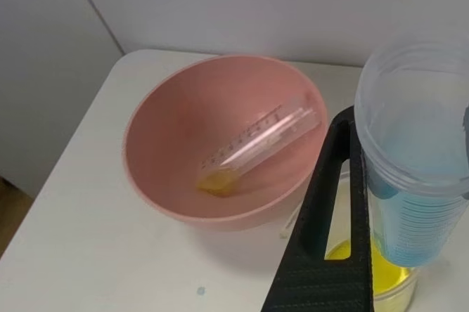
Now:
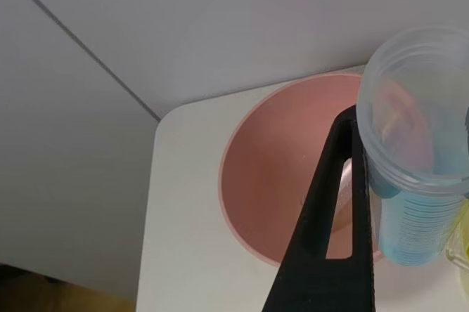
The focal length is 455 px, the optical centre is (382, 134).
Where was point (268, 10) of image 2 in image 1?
out of view
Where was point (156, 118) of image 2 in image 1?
[121, 51]
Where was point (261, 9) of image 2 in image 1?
out of view
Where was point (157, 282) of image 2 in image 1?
[58, 192]
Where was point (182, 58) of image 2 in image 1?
[153, 6]
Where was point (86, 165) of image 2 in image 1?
[52, 77]
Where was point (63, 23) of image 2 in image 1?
out of view
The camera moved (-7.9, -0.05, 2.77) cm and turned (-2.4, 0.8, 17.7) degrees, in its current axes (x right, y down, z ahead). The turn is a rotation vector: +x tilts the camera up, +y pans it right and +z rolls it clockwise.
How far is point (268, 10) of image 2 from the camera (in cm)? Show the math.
Match in image 1: out of view, so can't triangulate
Depth by eye ≈ 36.4 cm
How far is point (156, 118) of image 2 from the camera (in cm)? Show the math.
Match in image 1: (121, 51)
Lens distortion: small
With the camera's turn undone = (121, 51) rotated by (2.4, -0.8, -17.7) degrees = (95, 116)
Parallax in x = 95 − 156 = -61 px
Pixels from centre = 95 − 382 = -287 px
Depth = (focal length × move right − pixels from centre × move ahead) ÷ parallax = (455 × (-7.9) − (-287) × 2.77) ÷ (-61) = (-3594.5 − (-794.99)) ÷ (-61) = -2799.51 ÷ (-61) = 45.9 cm
